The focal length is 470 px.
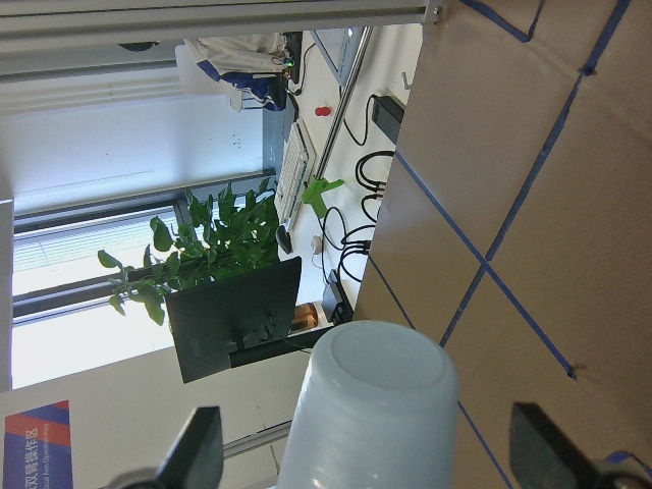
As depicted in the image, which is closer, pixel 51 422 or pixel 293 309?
pixel 293 309

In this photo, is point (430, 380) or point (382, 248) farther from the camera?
point (382, 248)

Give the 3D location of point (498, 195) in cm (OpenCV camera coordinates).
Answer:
(19.5, -5.7, 54.3)

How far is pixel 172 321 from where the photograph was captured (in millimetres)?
1061

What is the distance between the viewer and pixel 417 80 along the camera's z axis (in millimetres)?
637

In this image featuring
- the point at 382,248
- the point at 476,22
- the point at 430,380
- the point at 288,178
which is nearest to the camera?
the point at 430,380

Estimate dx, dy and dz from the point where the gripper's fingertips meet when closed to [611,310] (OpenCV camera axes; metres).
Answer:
(0.251, 0.003, 0.278)

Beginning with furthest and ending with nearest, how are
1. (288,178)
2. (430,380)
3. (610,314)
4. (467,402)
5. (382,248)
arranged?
(288,178), (382,248), (467,402), (610,314), (430,380)

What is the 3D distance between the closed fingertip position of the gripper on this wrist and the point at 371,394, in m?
0.014

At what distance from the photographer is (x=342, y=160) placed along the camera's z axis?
1.094 meters

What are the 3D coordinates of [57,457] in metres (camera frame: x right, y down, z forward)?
(-1.296, 1.022, 2.255)

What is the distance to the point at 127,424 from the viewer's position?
239.1cm

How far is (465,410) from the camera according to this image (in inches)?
28.00

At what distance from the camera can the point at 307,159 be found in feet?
4.144

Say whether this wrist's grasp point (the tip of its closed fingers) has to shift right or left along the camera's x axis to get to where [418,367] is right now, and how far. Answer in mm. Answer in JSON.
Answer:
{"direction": "right", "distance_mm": 23}

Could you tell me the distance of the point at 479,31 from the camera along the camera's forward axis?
1.686 feet

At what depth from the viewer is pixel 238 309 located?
1143 millimetres

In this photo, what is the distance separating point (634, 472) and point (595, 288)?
0.181m

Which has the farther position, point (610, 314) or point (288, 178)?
point (288, 178)

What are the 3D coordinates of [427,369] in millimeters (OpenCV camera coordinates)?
(38, 48, 183)

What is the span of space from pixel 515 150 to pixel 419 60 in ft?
0.660

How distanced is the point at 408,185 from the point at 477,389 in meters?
0.312

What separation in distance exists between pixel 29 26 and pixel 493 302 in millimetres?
564

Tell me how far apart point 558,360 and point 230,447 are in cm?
106.8

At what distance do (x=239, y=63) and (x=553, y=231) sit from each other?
1359 mm

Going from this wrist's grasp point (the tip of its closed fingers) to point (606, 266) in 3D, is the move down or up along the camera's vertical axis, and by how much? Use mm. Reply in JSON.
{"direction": "up", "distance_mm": 38}

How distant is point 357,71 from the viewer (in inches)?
33.61
